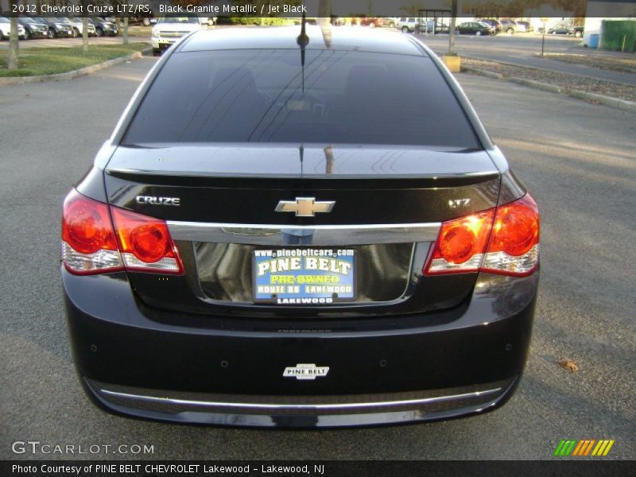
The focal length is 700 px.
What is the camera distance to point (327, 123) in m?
3.07

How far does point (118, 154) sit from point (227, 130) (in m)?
0.47

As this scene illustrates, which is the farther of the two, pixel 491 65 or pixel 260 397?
pixel 491 65

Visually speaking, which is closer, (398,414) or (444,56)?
(398,414)

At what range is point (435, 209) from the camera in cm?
244

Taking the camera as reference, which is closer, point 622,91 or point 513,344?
point 513,344

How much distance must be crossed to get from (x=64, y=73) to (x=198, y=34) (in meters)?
16.8

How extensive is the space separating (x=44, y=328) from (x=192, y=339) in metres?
1.91

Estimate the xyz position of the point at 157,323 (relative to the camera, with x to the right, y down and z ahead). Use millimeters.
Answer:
(-565, 297, 2469)

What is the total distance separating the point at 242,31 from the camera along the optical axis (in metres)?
4.06

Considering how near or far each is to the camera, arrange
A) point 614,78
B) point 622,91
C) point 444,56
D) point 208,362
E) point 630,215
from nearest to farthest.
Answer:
point 208,362 → point 630,215 → point 622,91 → point 614,78 → point 444,56

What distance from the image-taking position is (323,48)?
3.65 metres

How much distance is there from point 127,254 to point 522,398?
1988 mm

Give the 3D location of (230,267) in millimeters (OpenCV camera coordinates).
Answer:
(-303, 101, 2445)

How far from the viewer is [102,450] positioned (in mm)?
2891

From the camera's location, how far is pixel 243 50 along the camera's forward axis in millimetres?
3654

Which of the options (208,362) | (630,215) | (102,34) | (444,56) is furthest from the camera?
(102,34)

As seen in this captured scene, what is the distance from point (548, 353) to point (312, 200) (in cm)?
207

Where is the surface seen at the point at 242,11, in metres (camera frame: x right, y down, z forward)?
(-4.52, -13.52, 41.91)

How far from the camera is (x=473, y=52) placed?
3800cm

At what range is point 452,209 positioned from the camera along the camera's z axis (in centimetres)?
246

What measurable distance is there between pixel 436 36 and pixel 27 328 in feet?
231

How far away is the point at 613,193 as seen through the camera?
7352mm
